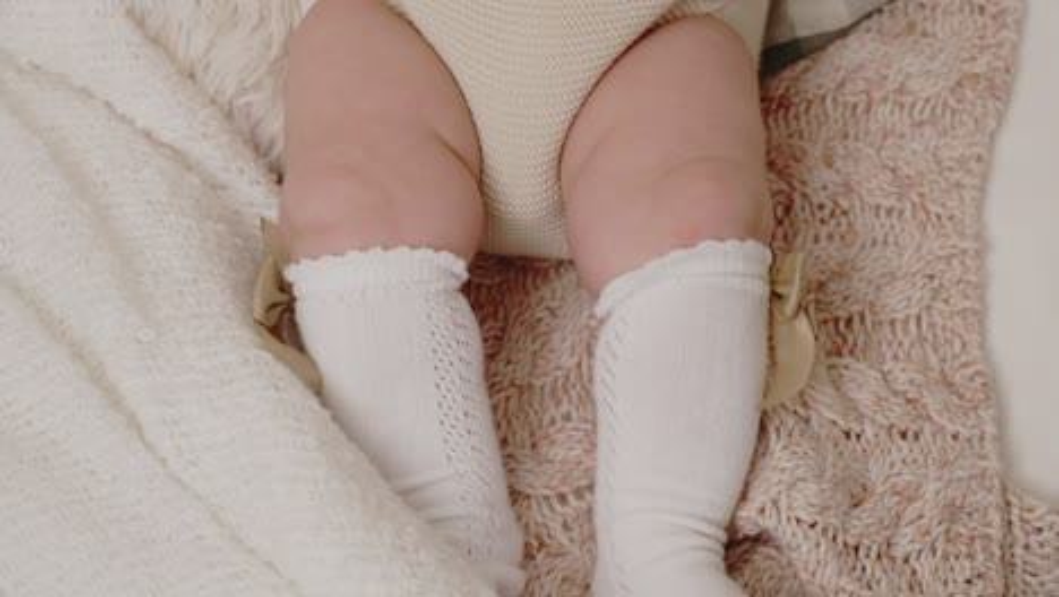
- Give the true size of the sock cuff seen at 376,272 along its longest axis. (Unit: metres)
= 0.070
- Depth to the sock cuff seen at 376,272, please. (Unit: metres)
= 0.894
